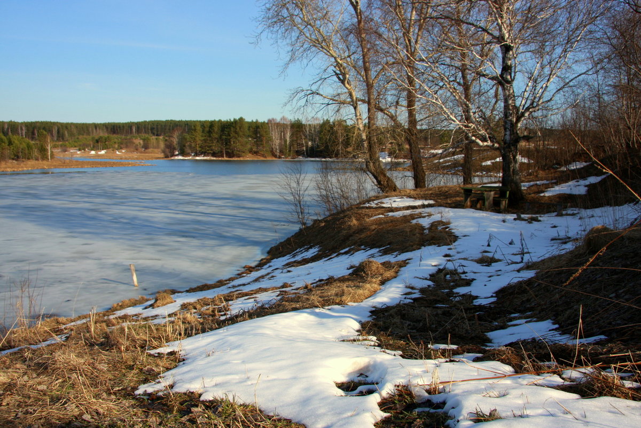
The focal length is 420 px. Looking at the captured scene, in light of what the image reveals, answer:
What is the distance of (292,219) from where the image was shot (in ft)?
71.5

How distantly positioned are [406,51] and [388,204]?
477cm

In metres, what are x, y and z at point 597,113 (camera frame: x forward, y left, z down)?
(16.11, -10.69, -3.90)

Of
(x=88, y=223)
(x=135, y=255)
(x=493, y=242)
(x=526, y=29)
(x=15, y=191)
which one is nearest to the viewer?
(x=493, y=242)

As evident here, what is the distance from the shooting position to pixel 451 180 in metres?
22.4

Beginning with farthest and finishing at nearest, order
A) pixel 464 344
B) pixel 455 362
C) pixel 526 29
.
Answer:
pixel 526 29 > pixel 464 344 > pixel 455 362

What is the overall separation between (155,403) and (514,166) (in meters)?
10.6

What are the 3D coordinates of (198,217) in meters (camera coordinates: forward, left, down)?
(21.61, 6.29, 0.19)

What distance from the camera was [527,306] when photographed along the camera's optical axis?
14.3 ft

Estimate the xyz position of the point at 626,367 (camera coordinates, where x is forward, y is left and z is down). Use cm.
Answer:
(262, -192, 96)

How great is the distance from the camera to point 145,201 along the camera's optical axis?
27609 mm

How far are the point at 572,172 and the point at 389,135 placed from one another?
7181mm

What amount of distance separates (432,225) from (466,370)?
6804 millimetres

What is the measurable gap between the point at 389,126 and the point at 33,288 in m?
12.6

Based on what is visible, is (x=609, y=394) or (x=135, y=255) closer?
(x=609, y=394)

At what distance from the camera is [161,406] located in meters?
2.62

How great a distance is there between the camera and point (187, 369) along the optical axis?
125 inches

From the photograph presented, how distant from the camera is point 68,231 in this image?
18422 mm

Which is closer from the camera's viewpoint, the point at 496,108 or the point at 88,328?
the point at 88,328

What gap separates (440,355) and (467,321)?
1028 mm

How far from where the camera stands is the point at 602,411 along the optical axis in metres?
2.17

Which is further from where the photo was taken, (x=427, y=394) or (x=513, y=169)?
(x=513, y=169)

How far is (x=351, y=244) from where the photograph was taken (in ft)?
35.1
